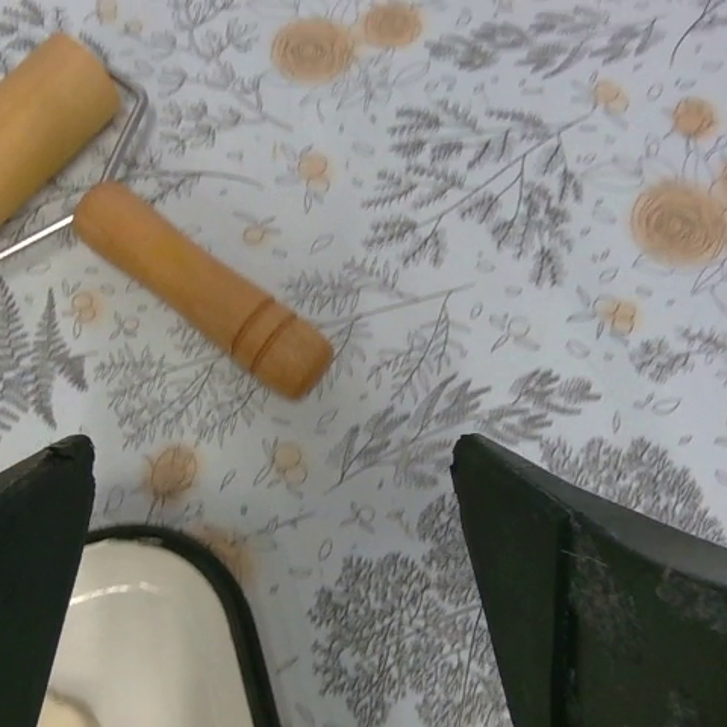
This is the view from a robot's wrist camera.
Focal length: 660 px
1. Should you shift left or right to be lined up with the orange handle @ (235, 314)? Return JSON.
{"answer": "left"}
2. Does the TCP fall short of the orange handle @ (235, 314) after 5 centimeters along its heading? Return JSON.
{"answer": true}
